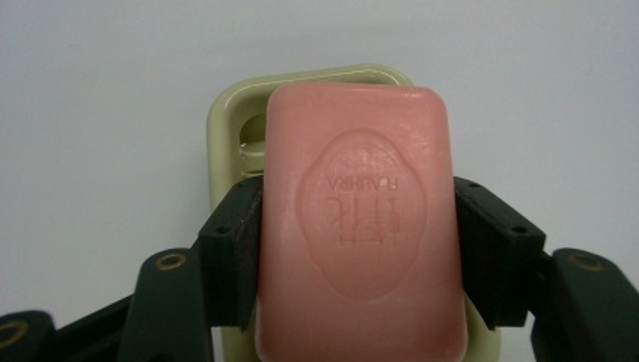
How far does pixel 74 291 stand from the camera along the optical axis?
5.22 inches

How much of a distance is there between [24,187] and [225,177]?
10.5 cm

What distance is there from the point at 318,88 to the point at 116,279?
4.66 inches

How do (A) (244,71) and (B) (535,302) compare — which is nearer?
(B) (535,302)

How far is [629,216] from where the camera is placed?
0.150 meters

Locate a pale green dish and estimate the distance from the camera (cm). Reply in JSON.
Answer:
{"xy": [226, 119], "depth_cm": 12.6}

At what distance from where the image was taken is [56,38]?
0.585 ft

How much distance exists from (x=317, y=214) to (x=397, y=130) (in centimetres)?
2.8

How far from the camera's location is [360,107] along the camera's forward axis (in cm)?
8.0

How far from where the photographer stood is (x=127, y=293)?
13.3cm

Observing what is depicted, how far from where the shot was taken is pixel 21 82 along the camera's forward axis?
0.168 metres

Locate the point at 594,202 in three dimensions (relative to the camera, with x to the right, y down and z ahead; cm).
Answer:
(12.9, 1.0, 15.2)

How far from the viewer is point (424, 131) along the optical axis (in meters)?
0.080

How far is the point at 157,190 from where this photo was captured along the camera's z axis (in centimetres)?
14.9

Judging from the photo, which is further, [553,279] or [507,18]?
[507,18]

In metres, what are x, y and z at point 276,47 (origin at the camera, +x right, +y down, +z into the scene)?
(-0.024, -0.074, 0.180)

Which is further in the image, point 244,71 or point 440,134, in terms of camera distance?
point 244,71

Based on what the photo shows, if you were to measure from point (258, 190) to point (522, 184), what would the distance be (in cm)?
13.2
